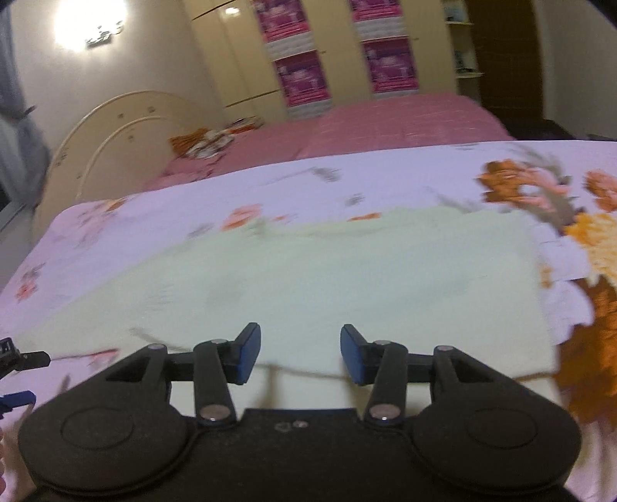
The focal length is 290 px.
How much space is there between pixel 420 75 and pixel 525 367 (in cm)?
249.4

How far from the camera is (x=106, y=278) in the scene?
0.382m

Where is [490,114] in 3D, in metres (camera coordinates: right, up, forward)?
(0.975, 0.776, 1.107)

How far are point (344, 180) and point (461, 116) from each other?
1243mm

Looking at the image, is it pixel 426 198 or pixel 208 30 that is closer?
pixel 426 198

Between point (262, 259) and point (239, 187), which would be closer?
point (262, 259)

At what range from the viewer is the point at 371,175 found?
0.361 meters

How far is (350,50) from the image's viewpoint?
5.983ft

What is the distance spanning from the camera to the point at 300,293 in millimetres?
240

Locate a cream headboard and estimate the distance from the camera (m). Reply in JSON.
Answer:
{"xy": [116, 131], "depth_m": 1.273}

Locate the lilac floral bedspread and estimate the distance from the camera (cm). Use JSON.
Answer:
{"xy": [501, 182], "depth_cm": 27.6}

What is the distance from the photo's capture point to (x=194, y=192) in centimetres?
49.6

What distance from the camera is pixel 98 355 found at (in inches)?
10.43

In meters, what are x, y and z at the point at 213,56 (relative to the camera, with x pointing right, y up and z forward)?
(-0.804, 1.875, 2.000)

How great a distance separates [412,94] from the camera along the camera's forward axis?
1.973 m

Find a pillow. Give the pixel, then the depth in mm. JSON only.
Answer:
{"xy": [208, 141], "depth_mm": 1784}

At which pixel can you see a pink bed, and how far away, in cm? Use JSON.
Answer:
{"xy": [386, 124], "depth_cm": 125.0}

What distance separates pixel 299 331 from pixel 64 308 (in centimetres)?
42.4

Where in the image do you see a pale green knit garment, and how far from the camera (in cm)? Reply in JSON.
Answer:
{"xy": [347, 270], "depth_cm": 24.1}

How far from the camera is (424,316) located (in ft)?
0.607

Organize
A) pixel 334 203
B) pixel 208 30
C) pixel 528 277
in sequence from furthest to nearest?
pixel 208 30
pixel 334 203
pixel 528 277

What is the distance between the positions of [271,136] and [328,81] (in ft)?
2.872
